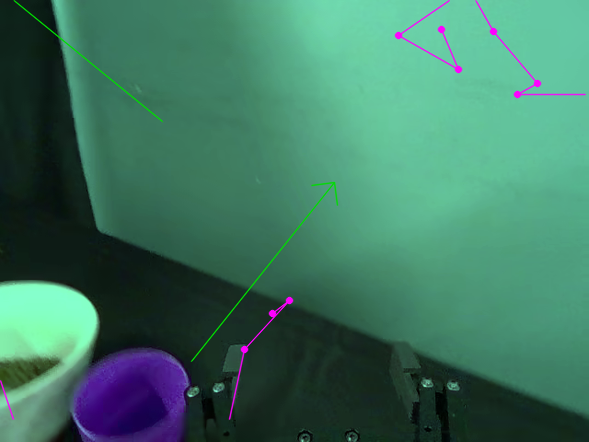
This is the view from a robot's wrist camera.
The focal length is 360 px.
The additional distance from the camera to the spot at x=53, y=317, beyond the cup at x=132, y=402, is 6.0 cm.
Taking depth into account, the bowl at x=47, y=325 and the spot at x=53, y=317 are 0.9 cm apart.
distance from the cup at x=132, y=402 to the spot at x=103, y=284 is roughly 23.6 cm
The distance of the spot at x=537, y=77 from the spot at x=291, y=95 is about 39.3 cm.
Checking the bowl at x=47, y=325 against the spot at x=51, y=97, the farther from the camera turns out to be the spot at x=51, y=97.
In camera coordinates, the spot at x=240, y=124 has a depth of 73.9 cm.
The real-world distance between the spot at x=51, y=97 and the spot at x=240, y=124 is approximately 43.3 cm.
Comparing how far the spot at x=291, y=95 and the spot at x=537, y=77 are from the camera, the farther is the spot at x=291, y=95.
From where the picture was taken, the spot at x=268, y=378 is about 34.2 cm away.
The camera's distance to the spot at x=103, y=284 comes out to 43.9 cm.
